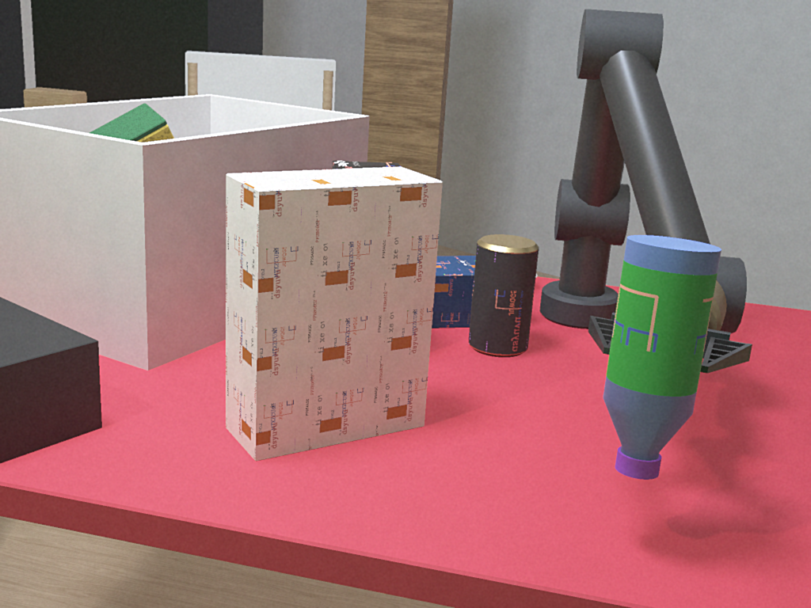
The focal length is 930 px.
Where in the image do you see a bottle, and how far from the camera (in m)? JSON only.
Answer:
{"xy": [657, 345], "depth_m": 0.597}

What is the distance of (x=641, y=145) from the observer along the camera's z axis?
0.93 metres

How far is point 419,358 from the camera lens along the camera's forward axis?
2.625 feet

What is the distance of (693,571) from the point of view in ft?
2.09

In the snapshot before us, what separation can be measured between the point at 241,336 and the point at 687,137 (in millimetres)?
2867

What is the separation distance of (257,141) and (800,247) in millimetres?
2609

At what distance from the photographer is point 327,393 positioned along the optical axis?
2.498 ft

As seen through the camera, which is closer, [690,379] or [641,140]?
[690,379]

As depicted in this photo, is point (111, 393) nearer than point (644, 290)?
No

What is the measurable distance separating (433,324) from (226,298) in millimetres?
363

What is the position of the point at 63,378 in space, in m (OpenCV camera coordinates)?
(-0.273, 0.059, 0.742)

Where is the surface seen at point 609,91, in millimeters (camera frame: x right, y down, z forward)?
(211, -220, 963)

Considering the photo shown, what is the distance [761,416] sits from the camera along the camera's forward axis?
35.19 inches

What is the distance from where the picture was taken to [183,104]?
1224mm

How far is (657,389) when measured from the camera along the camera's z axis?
60.3cm

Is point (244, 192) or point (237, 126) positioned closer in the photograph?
point (244, 192)

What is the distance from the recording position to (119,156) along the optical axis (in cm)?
85.8

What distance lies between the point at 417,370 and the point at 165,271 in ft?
0.91
